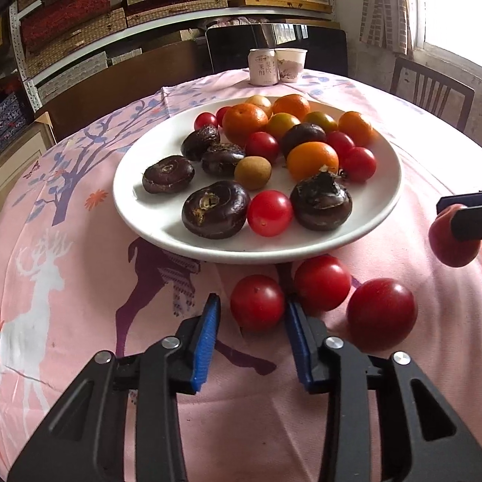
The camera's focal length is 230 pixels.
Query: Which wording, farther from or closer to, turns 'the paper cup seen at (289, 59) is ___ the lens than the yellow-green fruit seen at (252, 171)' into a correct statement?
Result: farther from
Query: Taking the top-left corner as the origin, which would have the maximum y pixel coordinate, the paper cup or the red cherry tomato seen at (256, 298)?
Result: the red cherry tomato
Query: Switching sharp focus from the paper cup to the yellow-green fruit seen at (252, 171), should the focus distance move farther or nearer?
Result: nearer
